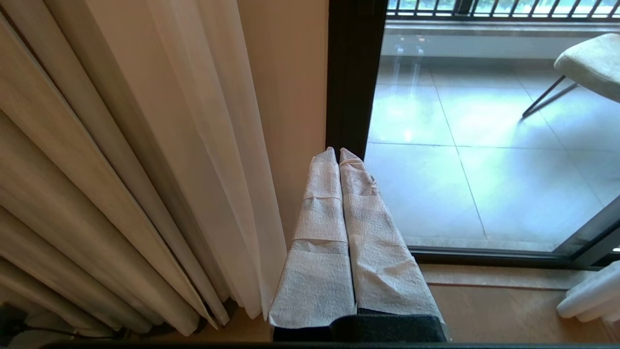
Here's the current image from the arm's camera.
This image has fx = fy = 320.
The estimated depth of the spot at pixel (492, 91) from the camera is 1916 mm.
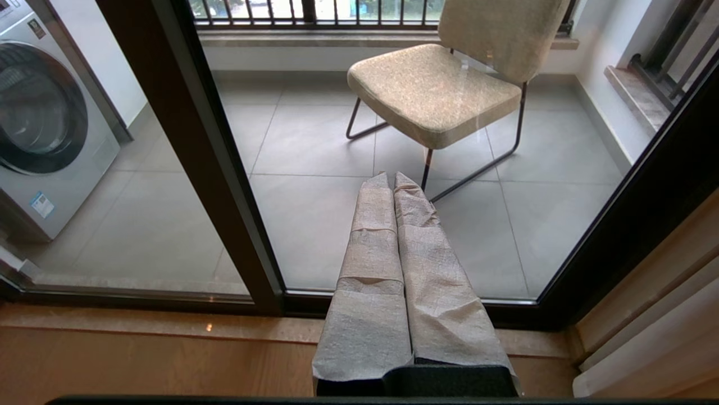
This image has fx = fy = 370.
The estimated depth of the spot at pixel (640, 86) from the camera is 1439 mm.
